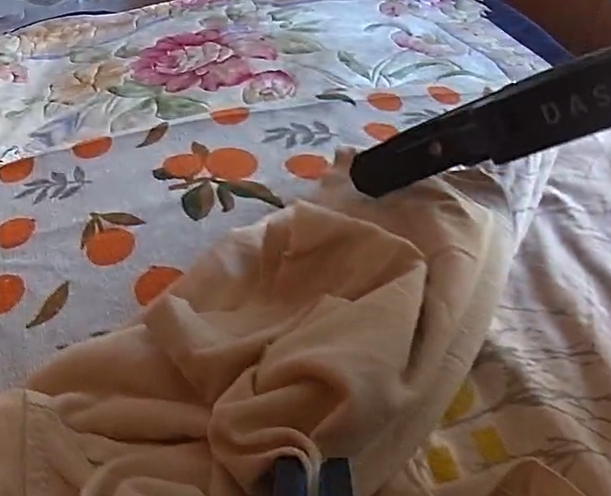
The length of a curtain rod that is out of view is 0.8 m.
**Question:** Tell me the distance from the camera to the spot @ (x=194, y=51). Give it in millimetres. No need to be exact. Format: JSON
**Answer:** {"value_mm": 958}

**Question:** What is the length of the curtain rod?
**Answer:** 0.8 m

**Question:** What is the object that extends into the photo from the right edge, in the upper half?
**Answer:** It is a long, dark, rigid object with a rounded tip and pale lettering on its side.

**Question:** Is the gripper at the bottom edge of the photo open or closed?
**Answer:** The gripper appears to be closed, with its jaws pinching fabric between them.

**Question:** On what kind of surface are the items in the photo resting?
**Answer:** The items are resting on a surface covered with patterned fabrics.

